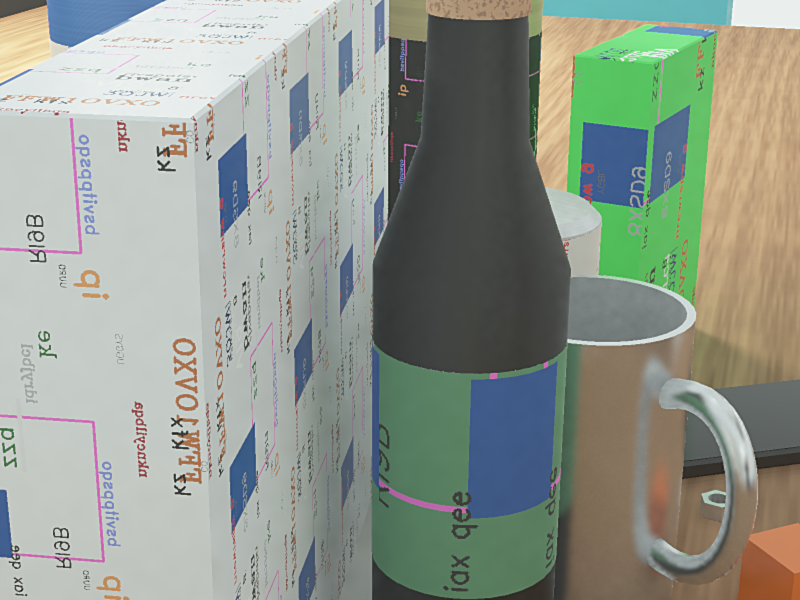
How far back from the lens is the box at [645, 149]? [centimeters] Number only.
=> 64.2
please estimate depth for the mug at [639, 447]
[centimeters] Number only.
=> 46.8
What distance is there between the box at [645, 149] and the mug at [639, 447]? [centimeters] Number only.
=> 21.2
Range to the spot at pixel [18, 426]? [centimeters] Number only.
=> 31.4
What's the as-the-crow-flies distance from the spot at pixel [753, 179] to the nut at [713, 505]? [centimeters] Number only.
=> 53.7
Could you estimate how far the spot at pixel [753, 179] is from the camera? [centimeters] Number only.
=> 105.3
